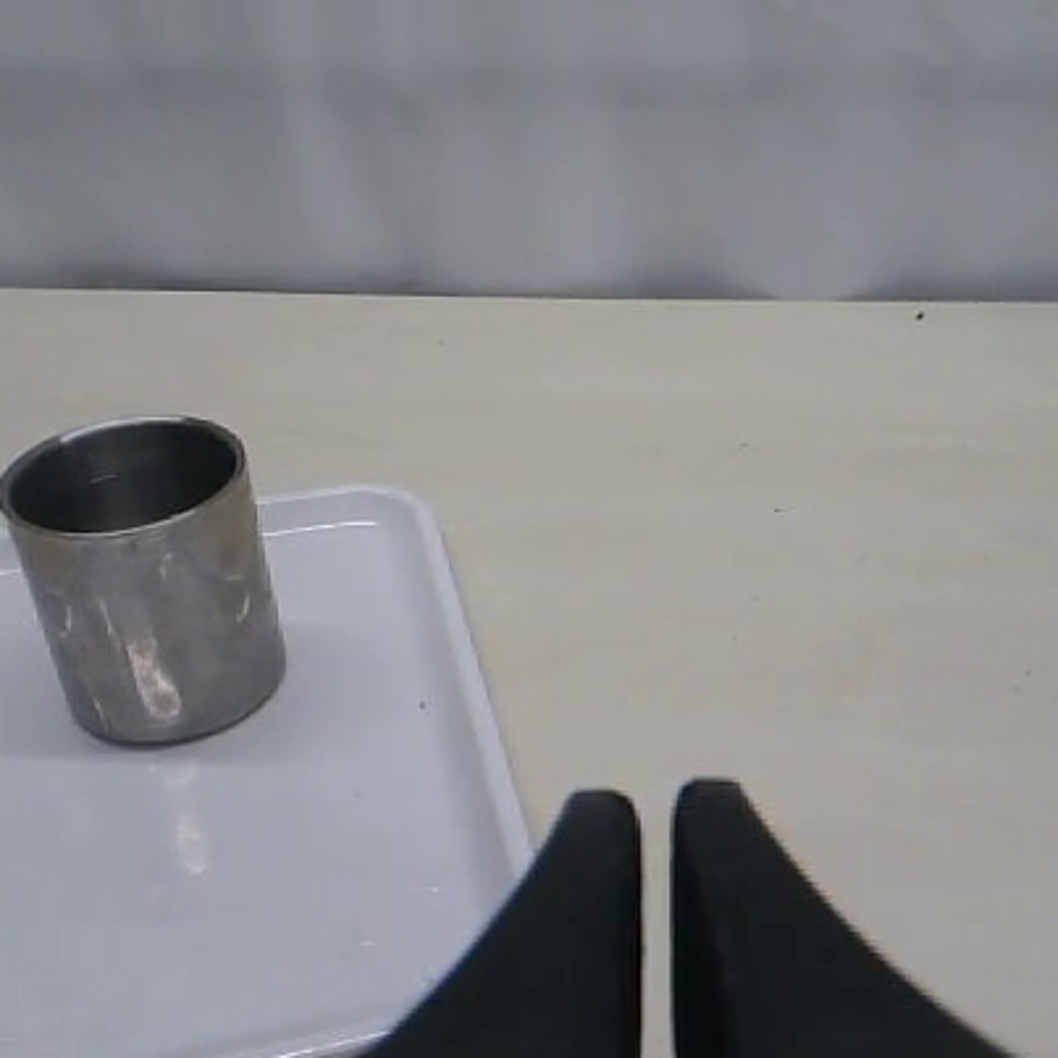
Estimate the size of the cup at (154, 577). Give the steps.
Actual size ≈ 10.8 cm
Edge pixels: (103, 423), (207, 734)
Size in the image = √((207 - 103)² + (734 - 423)²) = 328 px
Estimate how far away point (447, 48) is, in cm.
66.0
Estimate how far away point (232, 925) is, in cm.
36.0
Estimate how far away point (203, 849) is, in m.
0.383
